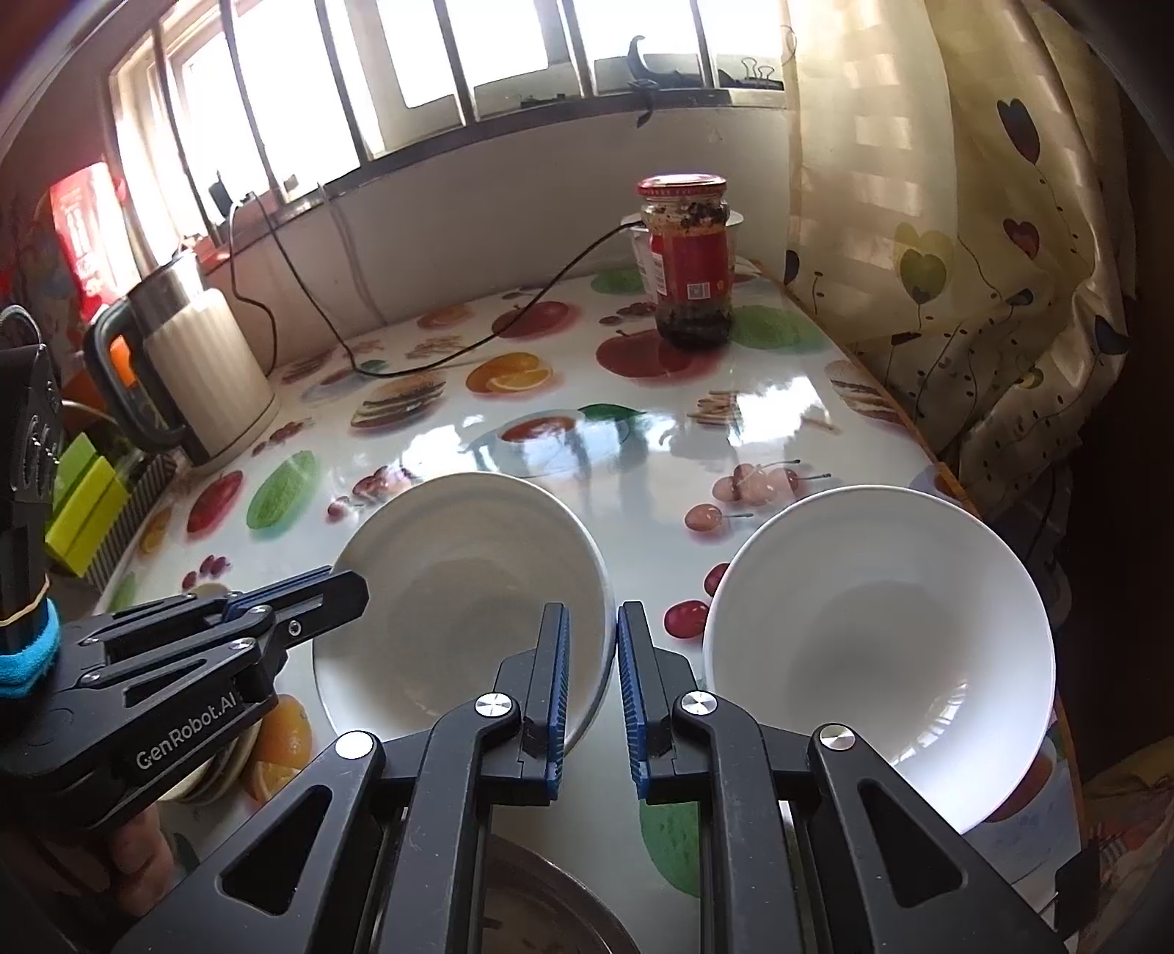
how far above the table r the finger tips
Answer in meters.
To bring its tips level with the table, the hand must descend 0.061 m.
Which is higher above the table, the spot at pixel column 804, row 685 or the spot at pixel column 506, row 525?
Of the spot at pixel column 804, row 685 and the spot at pixel column 506, row 525, the spot at pixel column 506, row 525 is higher.
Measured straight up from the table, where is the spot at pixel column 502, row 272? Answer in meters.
Relative to the table, the height of the spot at pixel column 502, row 272 is 0.024 m.
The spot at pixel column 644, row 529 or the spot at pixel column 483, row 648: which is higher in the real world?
The one that's higher is the spot at pixel column 483, row 648.
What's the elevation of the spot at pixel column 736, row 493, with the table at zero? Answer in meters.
The spot at pixel column 736, row 493 is 0.000 m above the table.
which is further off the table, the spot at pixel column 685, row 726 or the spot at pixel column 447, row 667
Of the spot at pixel column 685, row 726 and the spot at pixel column 447, row 667, the spot at pixel column 685, row 726 is higher.
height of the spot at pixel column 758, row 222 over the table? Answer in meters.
Measured up from the table, the spot at pixel column 758, row 222 is at 0.045 m.
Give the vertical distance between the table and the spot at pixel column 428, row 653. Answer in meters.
The spot at pixel column 428, row 653 is 0.035 m above the table.
